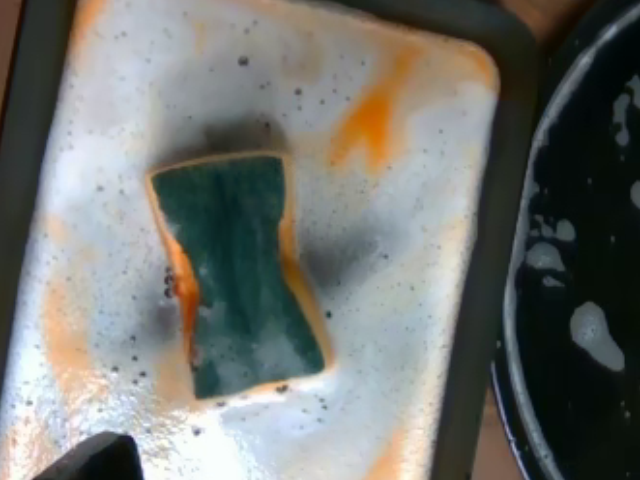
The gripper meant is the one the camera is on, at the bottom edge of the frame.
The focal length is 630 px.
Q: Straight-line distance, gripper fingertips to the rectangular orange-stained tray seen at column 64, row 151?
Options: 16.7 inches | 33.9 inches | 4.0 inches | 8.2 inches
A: 8.2 inches
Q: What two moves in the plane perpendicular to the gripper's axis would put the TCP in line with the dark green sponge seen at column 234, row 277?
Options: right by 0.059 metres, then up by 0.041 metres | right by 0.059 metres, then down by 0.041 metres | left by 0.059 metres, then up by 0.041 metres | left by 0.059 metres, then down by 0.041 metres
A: left by 0.059 metres, then down by 0.041 metres
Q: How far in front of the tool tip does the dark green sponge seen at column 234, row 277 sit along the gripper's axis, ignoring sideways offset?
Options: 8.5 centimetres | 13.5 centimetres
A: 13.5 centimetres
